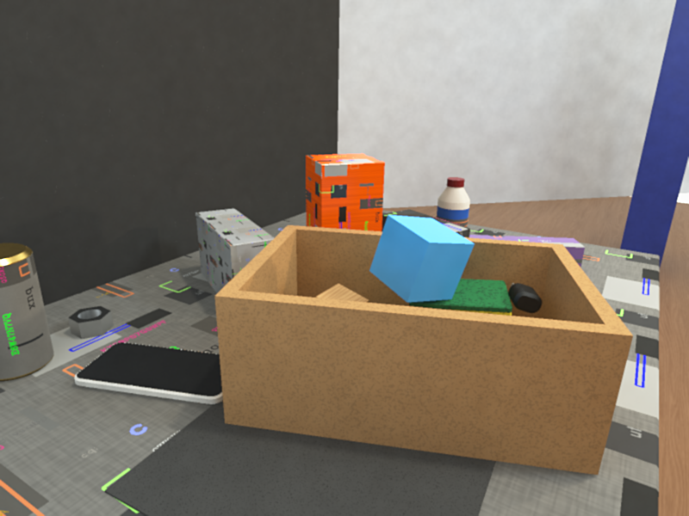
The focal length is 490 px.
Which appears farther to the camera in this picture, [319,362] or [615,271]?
[615,271]

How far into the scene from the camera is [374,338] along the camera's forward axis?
0.365 meters

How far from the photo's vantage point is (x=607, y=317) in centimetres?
35.4

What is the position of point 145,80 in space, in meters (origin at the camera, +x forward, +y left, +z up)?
(0.688, 0.280, 0.251)

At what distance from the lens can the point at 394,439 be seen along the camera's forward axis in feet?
1.288

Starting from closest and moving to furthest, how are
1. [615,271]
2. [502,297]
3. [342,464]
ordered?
[342,464], [502,297], [615,271]

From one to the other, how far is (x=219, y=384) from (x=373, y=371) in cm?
16.4

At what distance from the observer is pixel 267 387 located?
397mm

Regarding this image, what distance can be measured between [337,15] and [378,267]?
78.6 cm

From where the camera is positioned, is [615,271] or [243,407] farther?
[615,271]

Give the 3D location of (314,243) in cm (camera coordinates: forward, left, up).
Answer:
(54.9, 3.3, 1.6)

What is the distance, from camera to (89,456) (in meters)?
0.382

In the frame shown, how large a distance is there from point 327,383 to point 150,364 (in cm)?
20.7

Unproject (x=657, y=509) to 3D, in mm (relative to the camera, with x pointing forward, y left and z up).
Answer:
(345, -222, -178)

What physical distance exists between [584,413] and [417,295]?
6.26 inches

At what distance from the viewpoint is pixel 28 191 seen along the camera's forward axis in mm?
584

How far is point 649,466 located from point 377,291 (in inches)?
11.58

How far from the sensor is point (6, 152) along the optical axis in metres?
0.555

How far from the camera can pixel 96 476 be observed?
0.363 meters

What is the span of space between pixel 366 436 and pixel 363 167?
30.4 centimetres

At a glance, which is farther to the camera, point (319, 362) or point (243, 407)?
point (243, 407)

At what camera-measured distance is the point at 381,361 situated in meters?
0.370

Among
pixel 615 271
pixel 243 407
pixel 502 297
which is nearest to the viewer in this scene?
pixel 243 407
